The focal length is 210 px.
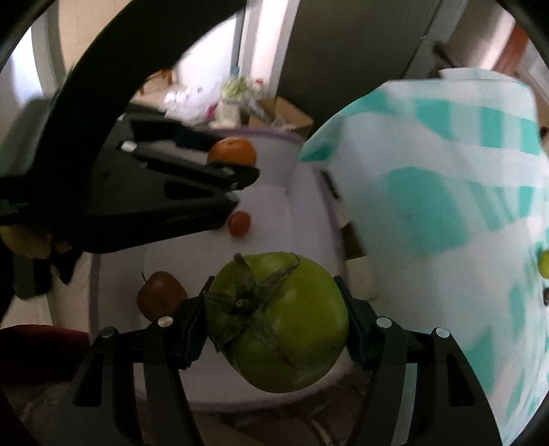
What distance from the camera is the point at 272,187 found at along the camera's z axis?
381 mm

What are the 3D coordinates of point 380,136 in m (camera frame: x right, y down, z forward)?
(0.072, -0.064, 0.124)

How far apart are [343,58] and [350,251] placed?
0.770 metres

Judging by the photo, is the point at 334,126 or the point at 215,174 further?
the point at 334,126

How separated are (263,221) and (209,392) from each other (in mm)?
275

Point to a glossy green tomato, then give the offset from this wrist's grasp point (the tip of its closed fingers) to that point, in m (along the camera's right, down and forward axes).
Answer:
(277, 323), offset (-0.001, -0.002, -0.059)

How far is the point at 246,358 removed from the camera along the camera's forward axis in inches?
2.71

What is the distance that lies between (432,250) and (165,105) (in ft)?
5.366

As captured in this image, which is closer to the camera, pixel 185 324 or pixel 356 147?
pixel 185 324

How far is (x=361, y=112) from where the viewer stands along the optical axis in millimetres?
138

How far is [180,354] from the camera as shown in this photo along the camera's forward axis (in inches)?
2.38

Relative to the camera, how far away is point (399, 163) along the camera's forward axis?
0.370ft

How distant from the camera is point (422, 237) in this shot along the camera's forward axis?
3.72 inches

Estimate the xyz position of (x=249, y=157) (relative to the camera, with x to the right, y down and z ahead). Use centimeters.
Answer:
(-2.2, -5.6, 16.2)

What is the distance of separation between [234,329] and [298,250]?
0.257 meters

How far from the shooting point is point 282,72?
854 mm

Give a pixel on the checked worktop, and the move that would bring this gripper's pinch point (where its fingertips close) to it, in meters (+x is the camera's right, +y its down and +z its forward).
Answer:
[428, 206], offset (0.087, -0.049, -0.030)

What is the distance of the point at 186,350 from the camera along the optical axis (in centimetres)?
6.4

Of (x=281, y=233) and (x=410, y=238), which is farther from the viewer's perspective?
(x=281, y=233)
